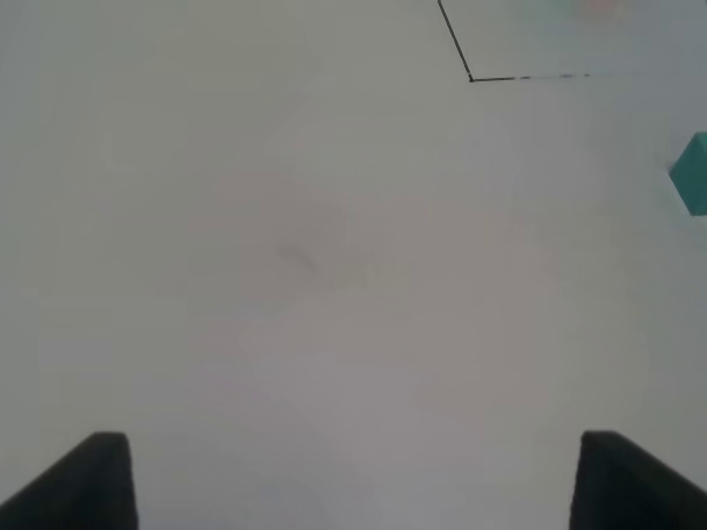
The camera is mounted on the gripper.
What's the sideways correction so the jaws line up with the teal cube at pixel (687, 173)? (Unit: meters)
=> Close to 0.226 m right.
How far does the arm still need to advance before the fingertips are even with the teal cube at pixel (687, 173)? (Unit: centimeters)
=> Approx. 35.5 cm.
